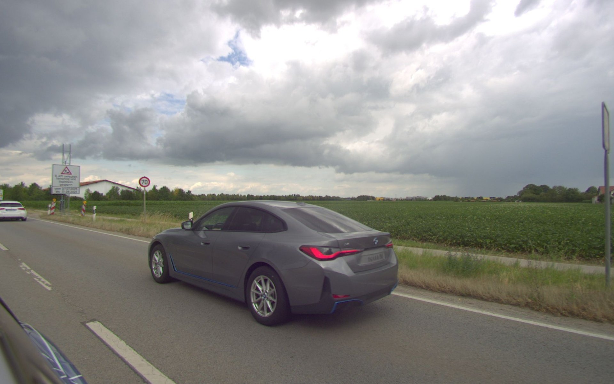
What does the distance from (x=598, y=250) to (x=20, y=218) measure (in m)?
30.4

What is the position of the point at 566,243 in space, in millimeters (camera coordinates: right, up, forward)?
(8479, -1635, 10221)

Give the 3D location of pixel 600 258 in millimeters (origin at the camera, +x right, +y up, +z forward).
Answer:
(9037, -1976, 9683)

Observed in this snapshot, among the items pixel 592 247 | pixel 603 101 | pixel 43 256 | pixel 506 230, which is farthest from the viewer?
pixel 506 230

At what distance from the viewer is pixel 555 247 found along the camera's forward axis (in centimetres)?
1024

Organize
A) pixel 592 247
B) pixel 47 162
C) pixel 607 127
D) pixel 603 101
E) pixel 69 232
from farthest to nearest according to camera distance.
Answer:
pixel 47 162, pixel 69 232, pixel 592 247, pixel 607 127, pixel 603 101

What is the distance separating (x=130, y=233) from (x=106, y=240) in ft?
5.73

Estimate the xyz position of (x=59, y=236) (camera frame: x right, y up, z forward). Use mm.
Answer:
(-10264, -1877, 13523)

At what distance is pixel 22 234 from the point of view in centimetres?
1469

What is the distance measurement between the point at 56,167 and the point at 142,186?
1557 centimetres

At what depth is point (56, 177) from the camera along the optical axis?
1078 inches

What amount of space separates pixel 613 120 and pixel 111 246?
13195 millimetres

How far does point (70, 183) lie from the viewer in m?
28.1

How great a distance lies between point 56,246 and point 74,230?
7607 mm

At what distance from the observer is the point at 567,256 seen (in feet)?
33.4

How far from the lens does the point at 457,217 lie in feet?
75.3

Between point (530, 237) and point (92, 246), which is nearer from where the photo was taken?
point (92, 246)

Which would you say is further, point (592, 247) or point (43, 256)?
point (592, 247)

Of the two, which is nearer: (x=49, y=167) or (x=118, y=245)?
(x=118, y=245)

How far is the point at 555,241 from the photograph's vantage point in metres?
10.3

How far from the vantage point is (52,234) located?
14.4 m

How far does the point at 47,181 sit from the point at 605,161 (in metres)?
34.2

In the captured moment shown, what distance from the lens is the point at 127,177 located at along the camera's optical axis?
17.5 meters
